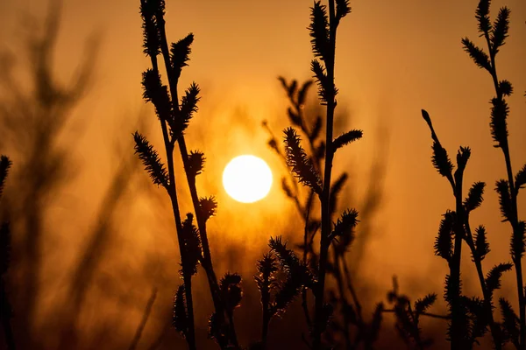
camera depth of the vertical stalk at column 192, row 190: 63.9 cm
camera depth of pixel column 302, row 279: 63.8 cm
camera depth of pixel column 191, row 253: 65.1 cm
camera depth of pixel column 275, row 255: 65.1 cm
